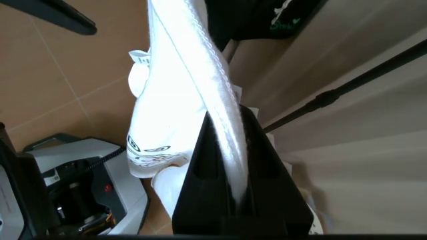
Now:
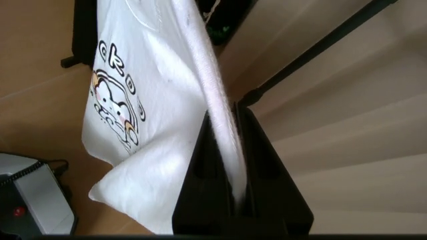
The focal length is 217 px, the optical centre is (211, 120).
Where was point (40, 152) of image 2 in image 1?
[121, 138]
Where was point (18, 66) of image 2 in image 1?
[104, 64]
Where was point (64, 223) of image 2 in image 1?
[140, 202]
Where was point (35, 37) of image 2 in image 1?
[116, 38]
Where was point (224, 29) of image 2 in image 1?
[294, 21]
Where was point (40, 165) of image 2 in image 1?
[122, 150]
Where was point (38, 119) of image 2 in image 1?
[118, 109]
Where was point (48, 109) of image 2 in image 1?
[126, 101]
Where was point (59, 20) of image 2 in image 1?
[134, 20]
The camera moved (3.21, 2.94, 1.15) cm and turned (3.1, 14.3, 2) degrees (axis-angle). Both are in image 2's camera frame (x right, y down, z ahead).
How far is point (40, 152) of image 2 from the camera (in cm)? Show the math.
In image 1: (121, 138)
Lens distortion: small
Corrected for the turn = (121, 138) rotated by (-3.1, -14.3, -2) degrees = (49, 158)
Shift in x = 49 - 40 = 9 px, too small to triangulate
Depth ≈ 95.6 cm
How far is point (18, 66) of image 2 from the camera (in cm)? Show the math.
In image 1: (104, 64)
Lens distortion: small
Corrected for the turn = (104, 64) rotated by (-3.1, -14.3, -2) degrees = (25, 73)
Shift in x = 25 - 18 = 7 px, too small to triangulate
Depth ≈ 101.2 cm
